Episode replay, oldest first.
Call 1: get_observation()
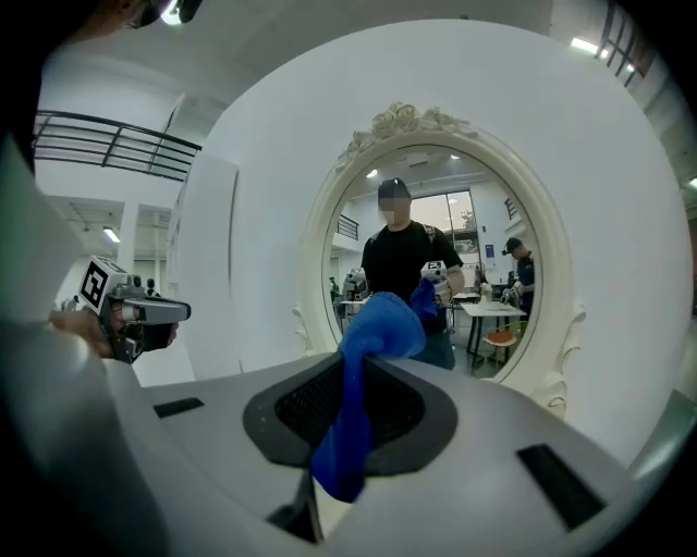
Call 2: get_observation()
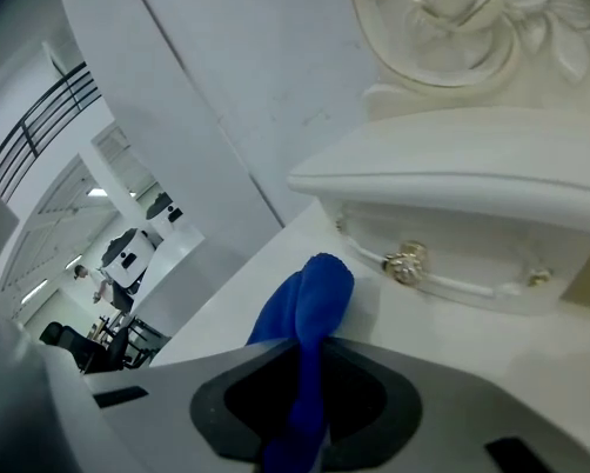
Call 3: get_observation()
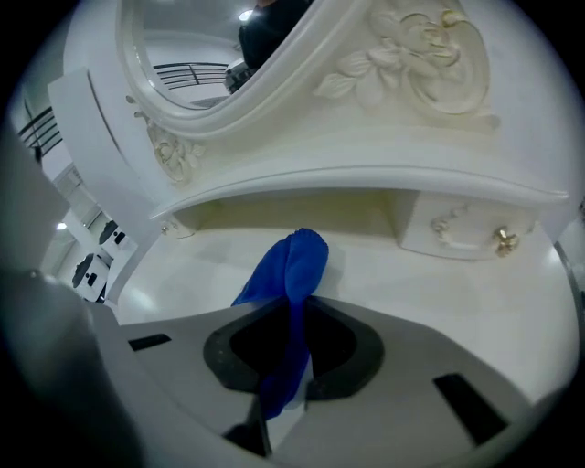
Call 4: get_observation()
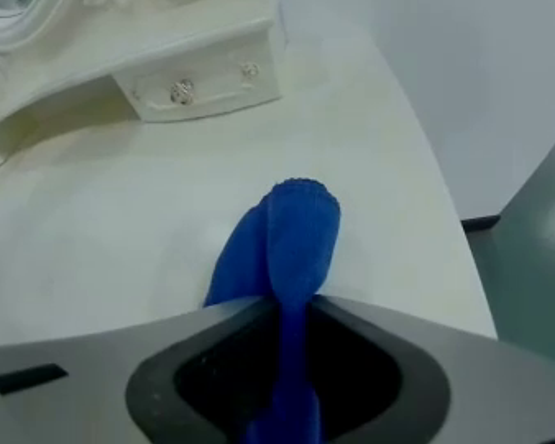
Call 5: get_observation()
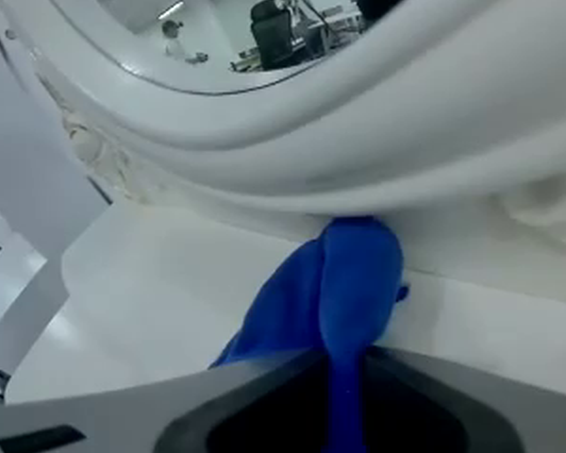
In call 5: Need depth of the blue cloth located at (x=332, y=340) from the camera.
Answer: approximately 0.103 m
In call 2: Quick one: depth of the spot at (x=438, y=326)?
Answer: approximately 0.081 m
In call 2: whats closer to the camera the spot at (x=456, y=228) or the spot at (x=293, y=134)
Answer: the spot at (x=456, y=228)
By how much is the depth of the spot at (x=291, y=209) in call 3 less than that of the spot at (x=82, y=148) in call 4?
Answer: 0.060 m
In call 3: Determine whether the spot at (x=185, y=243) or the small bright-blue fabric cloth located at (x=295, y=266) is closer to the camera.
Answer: the small bright-blue fabric cloth located at (x=295, y=266)
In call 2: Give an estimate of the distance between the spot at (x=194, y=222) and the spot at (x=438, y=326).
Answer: approximately 0.610 m
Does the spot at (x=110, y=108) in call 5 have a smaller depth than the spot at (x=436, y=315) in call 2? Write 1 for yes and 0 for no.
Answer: 0
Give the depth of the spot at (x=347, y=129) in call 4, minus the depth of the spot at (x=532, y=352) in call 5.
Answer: 0.123 m
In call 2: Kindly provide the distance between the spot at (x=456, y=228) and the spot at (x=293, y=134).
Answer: approximately 0.339 m
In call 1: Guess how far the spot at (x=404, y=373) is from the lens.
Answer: approximately 0.076 m
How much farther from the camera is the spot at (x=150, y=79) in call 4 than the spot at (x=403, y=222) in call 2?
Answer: 0.124 m
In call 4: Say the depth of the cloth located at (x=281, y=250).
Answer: approximately 0.114 m
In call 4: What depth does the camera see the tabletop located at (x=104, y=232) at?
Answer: approximately 0.206 m
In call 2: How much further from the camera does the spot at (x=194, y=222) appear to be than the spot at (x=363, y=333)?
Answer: approximately 0.420 m
